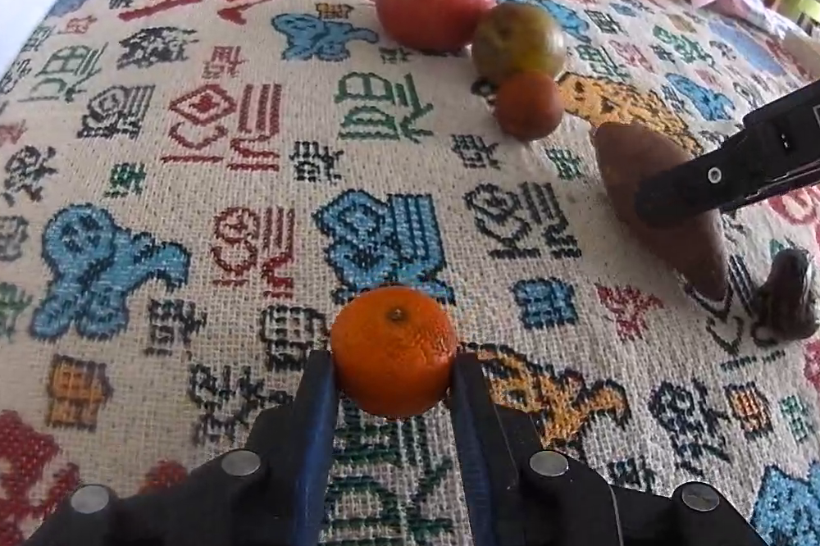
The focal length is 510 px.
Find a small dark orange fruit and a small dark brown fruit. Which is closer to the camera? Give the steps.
Small dark orange fruit: at (394, 339), depth ≈ 10.8 cm
Small dark brown fruit: at (530, 106), depth ≈ 20.6 cm
Depths: 10.8 < 20.6
Closer: small dark orange fruit
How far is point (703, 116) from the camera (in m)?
0.277
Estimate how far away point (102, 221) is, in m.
0.164
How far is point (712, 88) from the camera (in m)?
0.308
